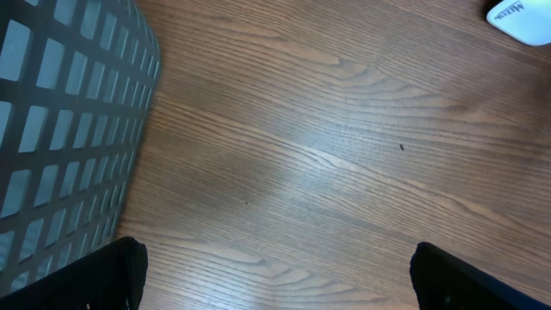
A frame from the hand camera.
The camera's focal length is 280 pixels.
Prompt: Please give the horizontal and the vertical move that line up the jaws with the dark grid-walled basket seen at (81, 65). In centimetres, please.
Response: I'd say 12.8 cm to the left and 4.6 cm up.

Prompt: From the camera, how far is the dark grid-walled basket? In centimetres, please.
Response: Approximately 18.2 cm.

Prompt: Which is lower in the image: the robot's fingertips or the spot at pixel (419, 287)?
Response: In the image, the spot at pixel (419, 287) appears lower than the robot's fingertips.

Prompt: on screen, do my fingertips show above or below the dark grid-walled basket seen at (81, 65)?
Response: In the photo, the fingertips are below the dark grid-walled basket seen at (81, 65).

